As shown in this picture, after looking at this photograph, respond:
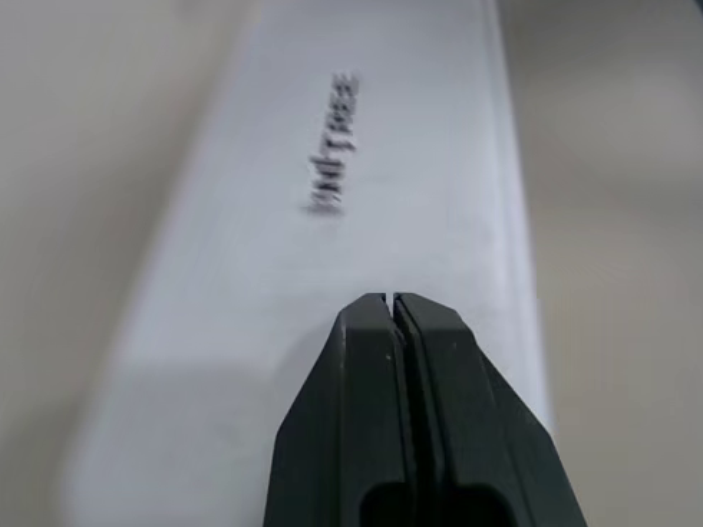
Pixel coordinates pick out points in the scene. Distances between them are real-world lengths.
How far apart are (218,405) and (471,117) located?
8.9 cm

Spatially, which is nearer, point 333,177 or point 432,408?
point 432,408

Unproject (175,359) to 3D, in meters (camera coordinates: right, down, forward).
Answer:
(-0.032, 0.017, 0.102)

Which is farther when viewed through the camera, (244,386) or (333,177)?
(333,177)

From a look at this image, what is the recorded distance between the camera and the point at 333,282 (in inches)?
4.21

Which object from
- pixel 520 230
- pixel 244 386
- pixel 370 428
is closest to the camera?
pixel 370 428

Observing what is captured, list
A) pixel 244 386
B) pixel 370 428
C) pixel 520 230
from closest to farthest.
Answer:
pixel 370 428
pixel 244 386
pixel 520 230

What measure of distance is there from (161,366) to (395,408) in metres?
0.054

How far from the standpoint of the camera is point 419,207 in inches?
4.64

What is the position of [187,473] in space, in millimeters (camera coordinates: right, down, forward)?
(-25, 32, 86)

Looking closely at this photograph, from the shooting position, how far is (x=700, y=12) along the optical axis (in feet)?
0.747

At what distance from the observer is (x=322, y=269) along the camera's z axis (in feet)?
0.359

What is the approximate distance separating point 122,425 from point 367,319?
48 millimetres

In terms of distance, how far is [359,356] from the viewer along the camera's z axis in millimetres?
70

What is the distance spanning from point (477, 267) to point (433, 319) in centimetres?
3.3

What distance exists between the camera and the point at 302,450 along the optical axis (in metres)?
0.062

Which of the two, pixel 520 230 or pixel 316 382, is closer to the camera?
pixel 316 382

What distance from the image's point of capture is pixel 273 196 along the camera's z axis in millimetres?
122

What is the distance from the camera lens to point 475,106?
13.9cm

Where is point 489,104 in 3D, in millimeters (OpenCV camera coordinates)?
(34, -40, 141)

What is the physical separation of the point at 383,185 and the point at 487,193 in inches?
0.87

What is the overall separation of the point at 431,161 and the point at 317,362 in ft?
0.215

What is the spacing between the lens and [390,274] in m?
0.107
